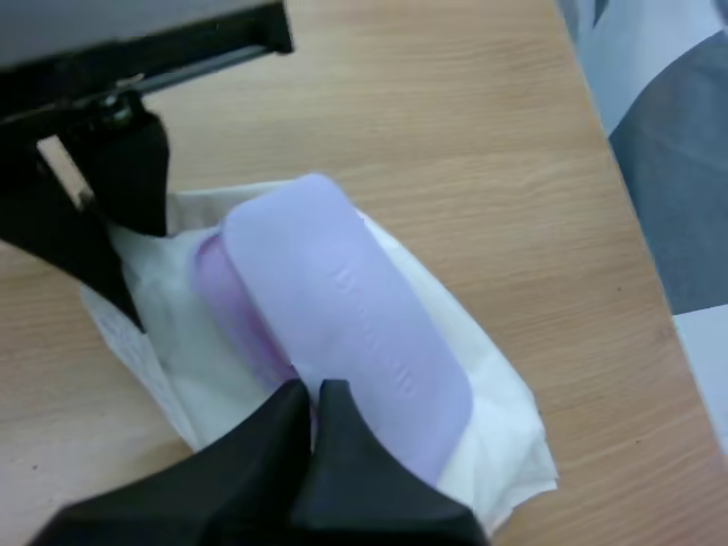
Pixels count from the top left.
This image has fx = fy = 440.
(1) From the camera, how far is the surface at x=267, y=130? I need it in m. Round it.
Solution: About 0.25 meters.
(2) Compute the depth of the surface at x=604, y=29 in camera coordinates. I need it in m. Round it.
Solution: About 0.33 meters from the camera.
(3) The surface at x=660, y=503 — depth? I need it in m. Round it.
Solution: Estimated at 0.25 meters.
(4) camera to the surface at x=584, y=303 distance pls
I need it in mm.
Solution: About 276 millimeters from the camera.
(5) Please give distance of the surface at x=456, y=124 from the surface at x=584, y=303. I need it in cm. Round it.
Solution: It's about 14 centimeters.
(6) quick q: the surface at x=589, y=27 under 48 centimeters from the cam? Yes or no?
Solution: yes
